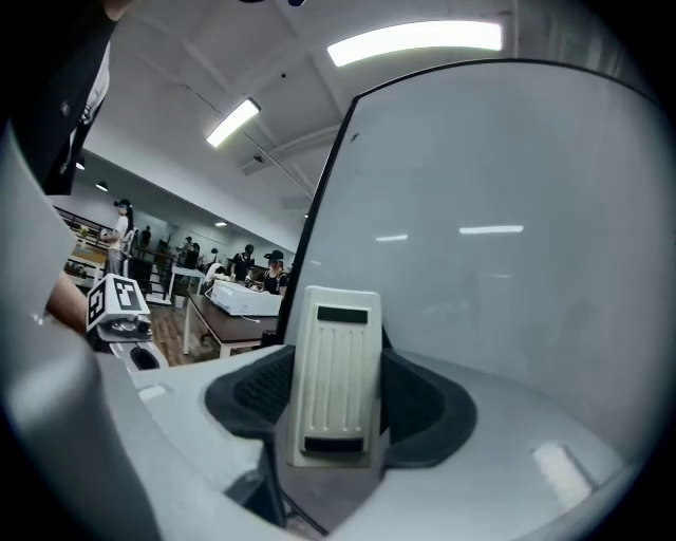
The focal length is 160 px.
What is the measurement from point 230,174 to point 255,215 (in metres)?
1.277

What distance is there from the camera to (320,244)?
227mm

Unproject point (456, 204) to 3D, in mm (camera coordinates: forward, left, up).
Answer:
(130, -116, 65)

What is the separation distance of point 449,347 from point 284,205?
5312 mm

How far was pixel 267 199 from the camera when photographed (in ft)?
14.106

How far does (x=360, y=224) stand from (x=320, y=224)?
0.071 meters

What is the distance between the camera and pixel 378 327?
96 millimetres

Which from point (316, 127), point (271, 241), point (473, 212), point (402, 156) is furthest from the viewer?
point (271, 241)

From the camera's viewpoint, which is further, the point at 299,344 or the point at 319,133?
the point at 319,133

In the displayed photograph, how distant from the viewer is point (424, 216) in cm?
14.8

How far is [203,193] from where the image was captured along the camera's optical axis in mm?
2866

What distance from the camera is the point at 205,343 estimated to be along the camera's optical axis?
194.1 cm

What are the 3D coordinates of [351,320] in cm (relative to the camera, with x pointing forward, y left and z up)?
(9.6, -0.7, -3.1)

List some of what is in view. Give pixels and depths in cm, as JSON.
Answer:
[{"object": "ribbed eraser", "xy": [339, 359], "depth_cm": 8.5}]

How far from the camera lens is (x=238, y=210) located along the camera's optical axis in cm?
372.3

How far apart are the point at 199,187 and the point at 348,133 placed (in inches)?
172.51

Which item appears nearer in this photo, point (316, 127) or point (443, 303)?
point (443, 303)

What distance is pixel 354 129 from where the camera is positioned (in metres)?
0.264
